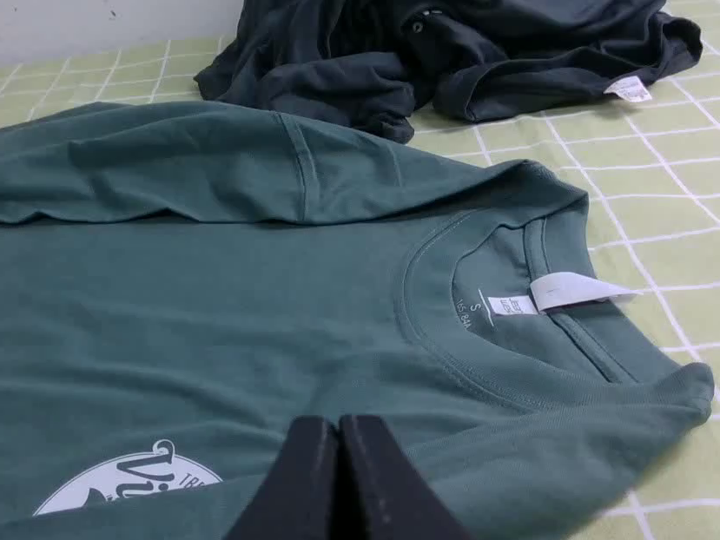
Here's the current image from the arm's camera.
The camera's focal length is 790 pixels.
### Which one is farther, camera-wise: pixel column 459, row 442 or pixel column 330, row 131?
pixel column 330, row 131

### Which one is farther, camera-wise: pixel column 240, row 238 or pixel column 316, row 24?
pixel column 316, row 24

### Which one is farther, camera-wise: pixel column 420, row 457 or pixel column 350, row 78?
pixel column 350, row 78

### How far is pixel column 386, row 264 from where the picture was taken?
0.411 metres

### How far is pixel column 350, row 78 located from pixel column 459, row 442?
0.251 metres

### From pixel column 240, row 238, how far is pixel column 386, row 264?
0.081 metres

